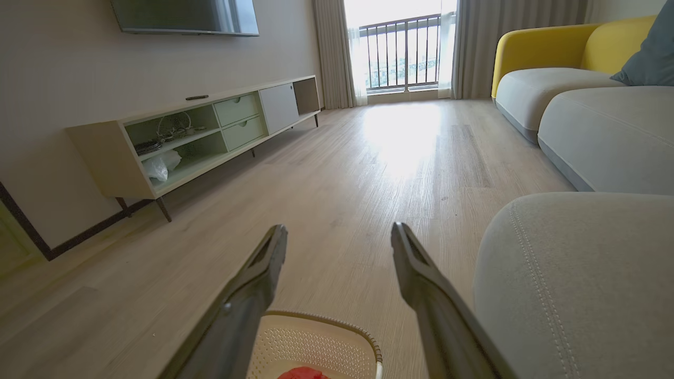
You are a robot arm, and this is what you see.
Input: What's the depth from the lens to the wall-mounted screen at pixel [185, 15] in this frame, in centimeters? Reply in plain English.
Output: Looks like 150 centimetres.
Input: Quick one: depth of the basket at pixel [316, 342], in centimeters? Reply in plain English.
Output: 49 centimetres or so.
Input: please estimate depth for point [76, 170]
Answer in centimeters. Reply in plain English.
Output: Point [76, 170] sits about 115 centimetres away.
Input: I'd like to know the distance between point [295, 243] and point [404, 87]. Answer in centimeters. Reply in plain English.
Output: Around 299 centimetres.
